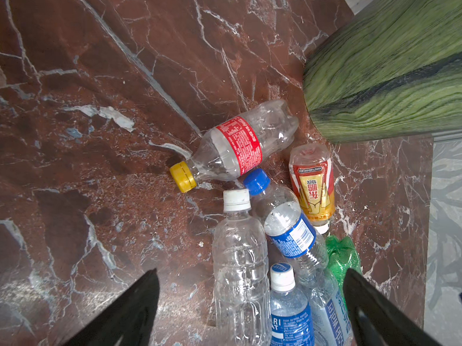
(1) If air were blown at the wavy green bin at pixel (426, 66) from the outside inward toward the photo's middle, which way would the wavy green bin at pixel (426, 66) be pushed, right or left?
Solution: left
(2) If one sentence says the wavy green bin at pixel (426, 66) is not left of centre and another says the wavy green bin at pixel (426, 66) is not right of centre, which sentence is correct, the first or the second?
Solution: the first
